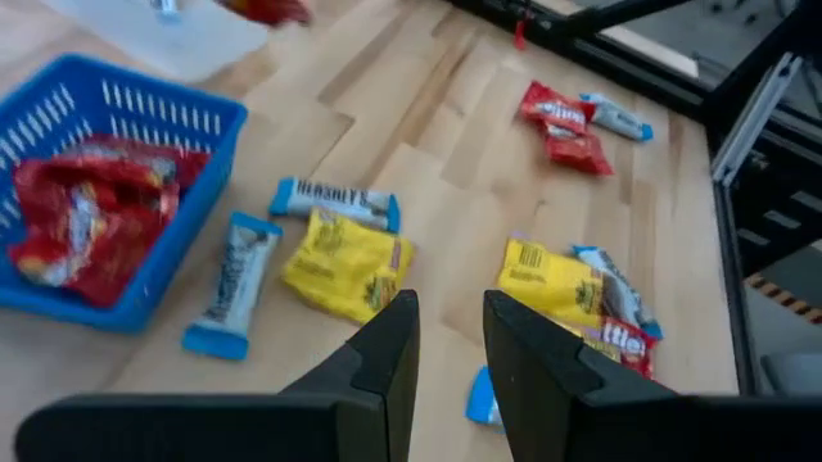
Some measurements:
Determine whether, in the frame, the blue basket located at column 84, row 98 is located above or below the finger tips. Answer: above
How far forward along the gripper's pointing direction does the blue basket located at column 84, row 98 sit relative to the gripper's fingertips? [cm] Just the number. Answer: 17.5
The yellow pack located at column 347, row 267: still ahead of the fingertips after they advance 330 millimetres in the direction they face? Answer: nope
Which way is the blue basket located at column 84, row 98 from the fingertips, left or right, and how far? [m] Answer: 0.218 left
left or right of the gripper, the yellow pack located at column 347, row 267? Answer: left
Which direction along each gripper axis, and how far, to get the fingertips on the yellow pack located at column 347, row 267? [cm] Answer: 5.3 left, 5.3 down, 14.2 forward
